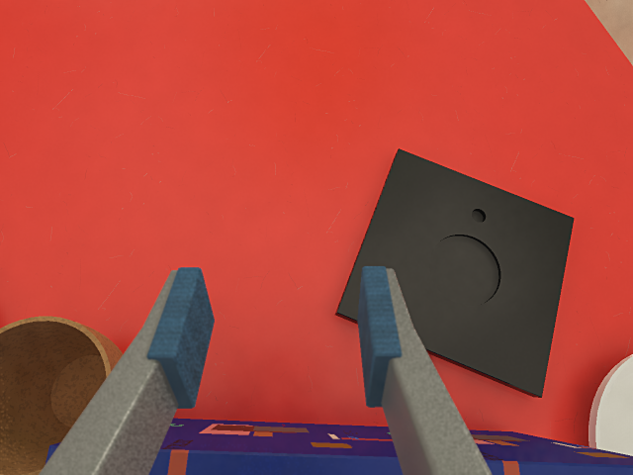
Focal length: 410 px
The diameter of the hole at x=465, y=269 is 53 millimetres.
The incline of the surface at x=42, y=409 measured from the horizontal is 64°.
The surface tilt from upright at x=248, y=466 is 90°.
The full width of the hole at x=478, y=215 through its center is 11 millimetres.
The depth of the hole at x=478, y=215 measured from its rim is 4 millimetres.
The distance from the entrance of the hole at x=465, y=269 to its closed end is 3 millimetres.
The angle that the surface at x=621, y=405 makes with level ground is 0°.
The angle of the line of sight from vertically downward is 20°.
